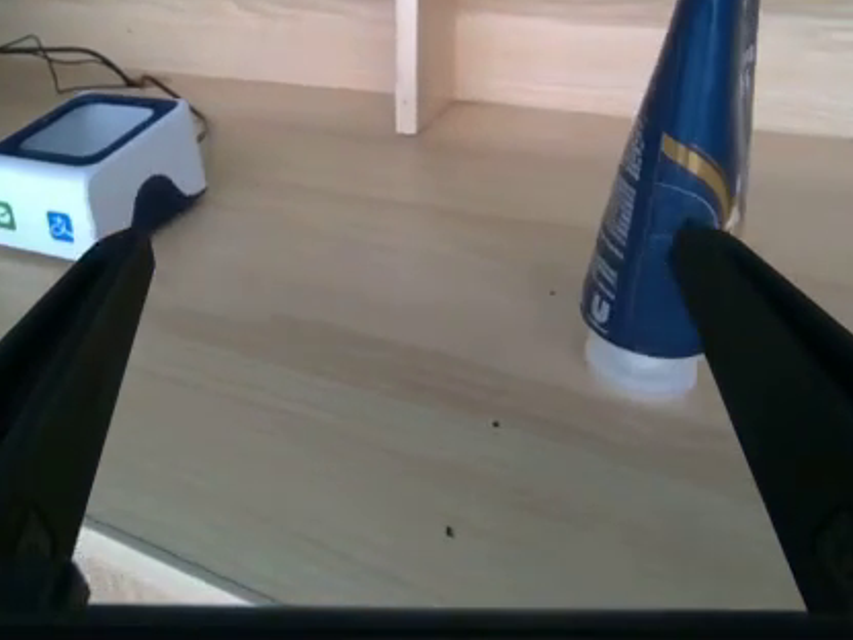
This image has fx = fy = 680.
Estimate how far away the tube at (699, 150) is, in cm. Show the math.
Physical size ≈ 3.8 cm
Edges: (633, 131), (747, 164)
Apparent size = sqrt((747 - 633)^2 + (164 - 131)^2) = 119 px
Distance = focal length * physical size / apparent size = 680 * 3.8 / 119 = 21.7 cm
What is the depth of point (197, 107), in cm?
65.9
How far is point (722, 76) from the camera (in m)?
0.198
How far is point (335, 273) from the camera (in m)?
0.382
